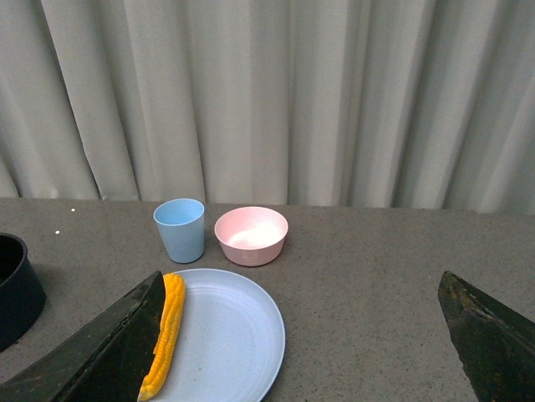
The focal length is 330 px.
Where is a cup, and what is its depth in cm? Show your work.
Position in the image: (182, 234)
Edge pixels: (179, 198), (179, 262)
Apparent size = 262 - 198 = 64 px
Physical size ≈ 10.3 cm
Depth = focal length × physical size / apparent size = 330 × 10.3 / 64 = 53.1 cm
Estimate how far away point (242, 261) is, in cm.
51.7
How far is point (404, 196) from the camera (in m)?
0.70
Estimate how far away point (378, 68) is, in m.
0.57
